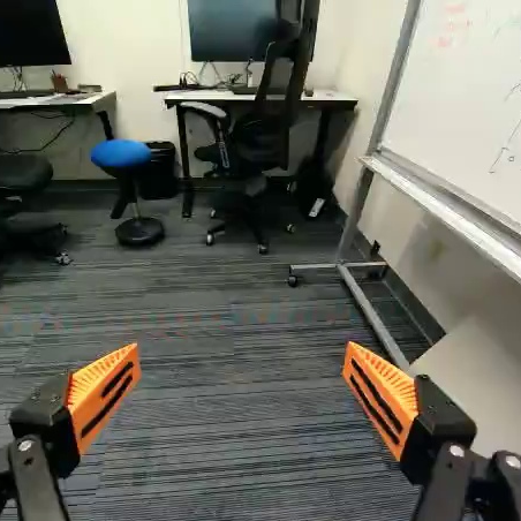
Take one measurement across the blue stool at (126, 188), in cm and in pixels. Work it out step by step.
Real size ≈ 59.9 cm
Edges: (118, 140), (136, 245)
Size in pixels = sqrt((136 - 118)^2 + (245 - 140)^2) = 107 px
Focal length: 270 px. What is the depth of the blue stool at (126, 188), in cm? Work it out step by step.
Distance = focal length * real size / size in pixels = 270 * 59.9 / 107 = 151.1 cm
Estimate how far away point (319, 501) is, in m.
0.802
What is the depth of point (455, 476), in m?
0.093
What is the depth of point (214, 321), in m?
1.339
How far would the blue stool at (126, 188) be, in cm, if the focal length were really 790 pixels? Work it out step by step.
Distance = focal length * real size / size in pixels = 790 * 59.9 / 107 = 442.3 cm
